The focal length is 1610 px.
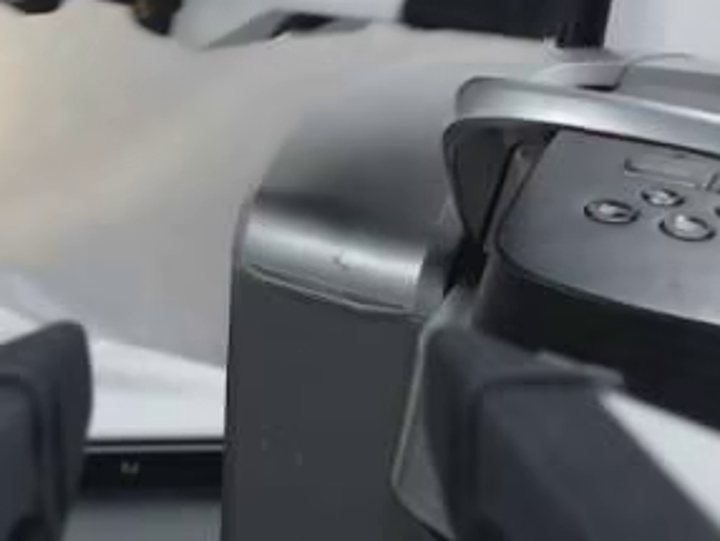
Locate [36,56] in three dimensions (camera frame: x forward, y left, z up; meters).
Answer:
(0.975, 0.197, 0.130)

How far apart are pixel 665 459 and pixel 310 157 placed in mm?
341

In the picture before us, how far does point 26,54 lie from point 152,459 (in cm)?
27.9

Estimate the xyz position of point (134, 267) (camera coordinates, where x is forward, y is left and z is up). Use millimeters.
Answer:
(1016, 143, 2)

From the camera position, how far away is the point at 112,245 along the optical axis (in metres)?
1.012

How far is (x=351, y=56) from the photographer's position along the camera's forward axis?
96.4cm

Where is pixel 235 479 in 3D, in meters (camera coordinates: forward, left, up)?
(0.432, 0.034, -0.057)

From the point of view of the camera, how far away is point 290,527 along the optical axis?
0.425 metres

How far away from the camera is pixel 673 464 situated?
8.7 cm

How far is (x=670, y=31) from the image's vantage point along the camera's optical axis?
36.23 inches

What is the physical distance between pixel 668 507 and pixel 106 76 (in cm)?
92.1

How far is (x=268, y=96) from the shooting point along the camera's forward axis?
976 mm

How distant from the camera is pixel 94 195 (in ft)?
3.288

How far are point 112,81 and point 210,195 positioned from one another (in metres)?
0.092

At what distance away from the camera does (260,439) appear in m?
0.423

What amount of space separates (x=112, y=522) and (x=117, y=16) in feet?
1.067

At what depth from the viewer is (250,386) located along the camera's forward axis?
0.421 metres

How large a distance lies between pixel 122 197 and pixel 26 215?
6.4 cm
